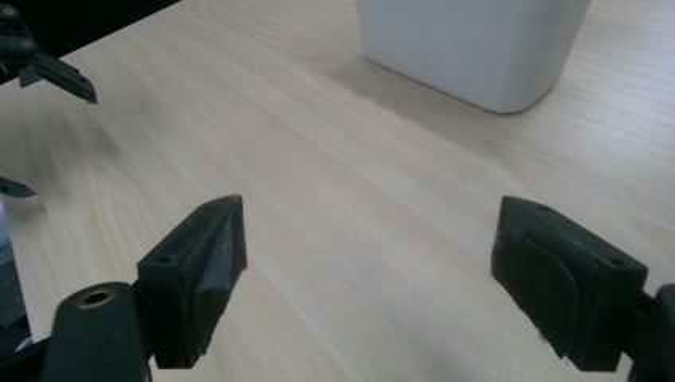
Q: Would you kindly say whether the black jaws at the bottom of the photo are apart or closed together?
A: Apart, with nothing between them
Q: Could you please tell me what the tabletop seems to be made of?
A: It seems to be made of wood or a wood-look laminate.
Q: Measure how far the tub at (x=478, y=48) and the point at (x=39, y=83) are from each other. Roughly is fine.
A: 43 centimeters
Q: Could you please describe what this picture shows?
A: Two black gripper jaws reach over a pale wood-grain tabletop, with the lower part of a whitish container at the top and parts of another dark mechanical device at the left edge.
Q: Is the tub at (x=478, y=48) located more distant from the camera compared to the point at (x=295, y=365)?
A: yep
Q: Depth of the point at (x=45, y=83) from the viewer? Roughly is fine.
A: 36 centimeters
